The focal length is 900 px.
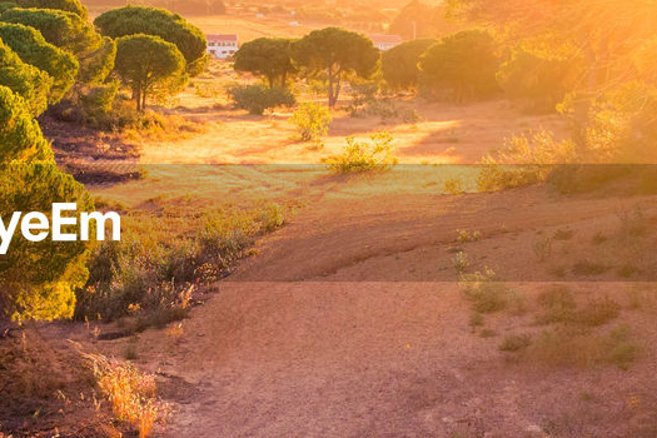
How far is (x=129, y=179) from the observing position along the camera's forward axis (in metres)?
30.6

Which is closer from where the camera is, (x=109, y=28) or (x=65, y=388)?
(x=65, y=388)

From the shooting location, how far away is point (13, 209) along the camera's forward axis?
13.1m

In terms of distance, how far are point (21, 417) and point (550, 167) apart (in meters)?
16.5

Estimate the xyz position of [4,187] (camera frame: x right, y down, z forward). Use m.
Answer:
(-4.87, -0.48, 12.96)

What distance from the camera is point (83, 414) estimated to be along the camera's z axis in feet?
42.5

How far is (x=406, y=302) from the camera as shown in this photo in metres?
17.2

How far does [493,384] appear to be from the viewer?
13532 millimetres

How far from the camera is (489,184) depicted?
25.3 meters

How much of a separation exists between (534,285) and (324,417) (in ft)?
17.5

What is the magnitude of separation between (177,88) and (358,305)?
30443 millimetres

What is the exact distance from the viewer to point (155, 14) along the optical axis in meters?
48.9

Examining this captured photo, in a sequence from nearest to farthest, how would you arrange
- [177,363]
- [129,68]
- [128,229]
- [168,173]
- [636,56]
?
[636,56] → [177,363] → [128,229] → [168,173] → [129,68]

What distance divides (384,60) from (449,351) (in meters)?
47.0

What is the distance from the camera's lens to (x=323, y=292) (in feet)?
60.3

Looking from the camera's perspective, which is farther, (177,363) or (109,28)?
(109,28)

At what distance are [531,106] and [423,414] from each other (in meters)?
34.4

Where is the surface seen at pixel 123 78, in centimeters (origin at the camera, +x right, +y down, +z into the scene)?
(-1077, -741, 4615)

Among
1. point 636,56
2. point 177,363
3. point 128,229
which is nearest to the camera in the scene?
point 636,56

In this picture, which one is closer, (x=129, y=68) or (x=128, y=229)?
(x=128, y=229)

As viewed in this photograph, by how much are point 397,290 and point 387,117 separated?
98.4 ft

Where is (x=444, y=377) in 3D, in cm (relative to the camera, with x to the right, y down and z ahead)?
(169, 239, 1409)

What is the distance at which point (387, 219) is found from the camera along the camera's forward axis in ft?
74.2
